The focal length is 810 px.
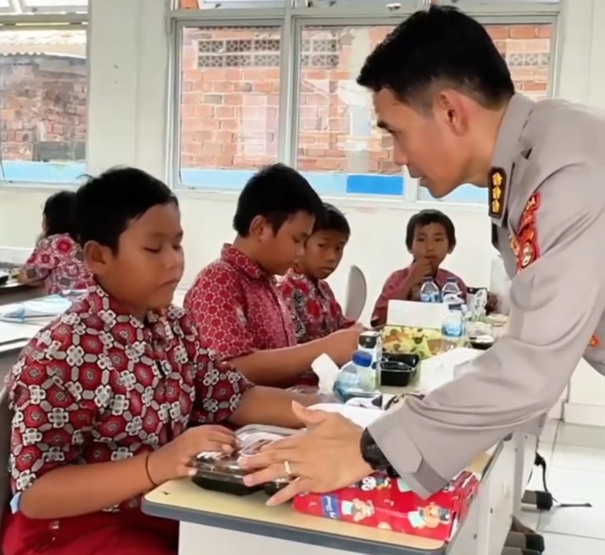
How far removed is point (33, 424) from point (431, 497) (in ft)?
2.06

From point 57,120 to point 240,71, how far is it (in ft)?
4.49

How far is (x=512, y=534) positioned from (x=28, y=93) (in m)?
4.45

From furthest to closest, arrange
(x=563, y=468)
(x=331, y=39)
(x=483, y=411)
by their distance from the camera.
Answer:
(x=331, y=39) → (x=563, y=468) → (x=483, y=411)

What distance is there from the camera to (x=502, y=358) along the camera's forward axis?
40.7 inches

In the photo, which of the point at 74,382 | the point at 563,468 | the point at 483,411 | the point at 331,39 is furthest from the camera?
the point at 331,39

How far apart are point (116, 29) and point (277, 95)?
110cm

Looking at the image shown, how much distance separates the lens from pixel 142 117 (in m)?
5.10

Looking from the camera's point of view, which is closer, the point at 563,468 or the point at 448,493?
the point at 448,493

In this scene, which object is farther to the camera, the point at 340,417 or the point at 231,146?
the point at 231,146

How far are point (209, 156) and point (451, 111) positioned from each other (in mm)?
4121

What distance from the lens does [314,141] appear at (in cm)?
497

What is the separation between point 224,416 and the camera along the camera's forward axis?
5.34ft

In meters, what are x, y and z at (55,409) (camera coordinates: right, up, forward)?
(-0.39, -0.21, 1.29)

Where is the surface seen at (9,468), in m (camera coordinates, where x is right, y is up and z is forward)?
(-0.49, -0.32, 1.35)

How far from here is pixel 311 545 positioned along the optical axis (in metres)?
1.08

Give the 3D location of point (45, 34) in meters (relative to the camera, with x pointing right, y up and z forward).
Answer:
(-1.74, 1.64, 5.47)

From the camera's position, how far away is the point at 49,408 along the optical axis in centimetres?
128

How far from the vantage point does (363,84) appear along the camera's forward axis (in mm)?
1265

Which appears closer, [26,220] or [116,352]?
[116,352]

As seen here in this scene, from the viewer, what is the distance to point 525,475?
9.31ft

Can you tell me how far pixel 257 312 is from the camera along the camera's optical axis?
84.2 inches

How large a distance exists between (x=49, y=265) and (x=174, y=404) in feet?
7.45
